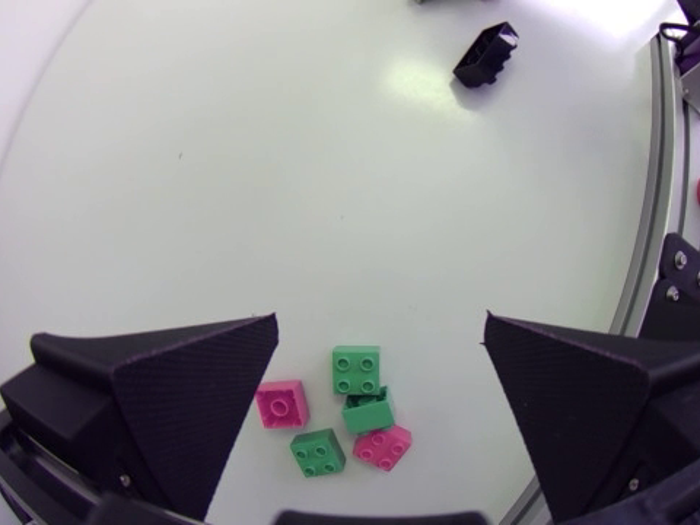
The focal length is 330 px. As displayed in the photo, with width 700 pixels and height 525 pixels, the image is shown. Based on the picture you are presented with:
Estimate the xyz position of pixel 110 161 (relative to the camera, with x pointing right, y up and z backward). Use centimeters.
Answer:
(-25.8, 10.0, -27.2)

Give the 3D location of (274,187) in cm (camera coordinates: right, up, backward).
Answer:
(-5.8, 5.7, -24.6)

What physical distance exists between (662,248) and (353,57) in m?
0.301

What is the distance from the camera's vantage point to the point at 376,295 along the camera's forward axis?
0.233 meters

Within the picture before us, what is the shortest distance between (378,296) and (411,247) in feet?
0.139

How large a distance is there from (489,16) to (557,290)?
0.259 m

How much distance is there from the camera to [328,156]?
0.242 metres

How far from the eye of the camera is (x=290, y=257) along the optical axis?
242 mm

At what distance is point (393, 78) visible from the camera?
23.9 cm

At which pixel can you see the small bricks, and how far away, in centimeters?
(355, 369), 21.2 centimeters

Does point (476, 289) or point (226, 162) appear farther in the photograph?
point (226, 162)

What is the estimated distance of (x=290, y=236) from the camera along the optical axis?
243 mm

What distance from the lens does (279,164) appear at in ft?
0.809

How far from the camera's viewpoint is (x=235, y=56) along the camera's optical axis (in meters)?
0.258

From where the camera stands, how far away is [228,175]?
25.2 centimetres

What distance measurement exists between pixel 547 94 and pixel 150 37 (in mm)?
440

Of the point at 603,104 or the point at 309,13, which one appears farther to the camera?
the point at 309,13
